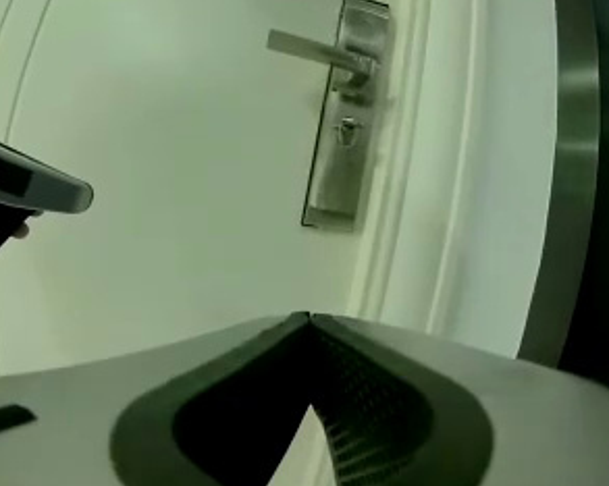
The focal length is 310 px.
The estimated distance from the point at (402, 229) to the key seen at (350, 138) is 5.3 inches.
Seen from the camera, the point at (537, 57) lies at a depth of 15.0 inches.
By my estimate, the key seen at (350, 138) is 15.2 inches from the camera.
Looking through the camera, the point at (572, 291) is about 15.1 inches away.
The z-distance from the camera to the point at (88, 352) is 16.0 inches.
The Euclidean distance from the point at (129, 308) to the point at (551, 252) measures 24.4 inches.
A string stretched from the point at (88, 352) to the point at (44, 13) would measure 19.6 inches.
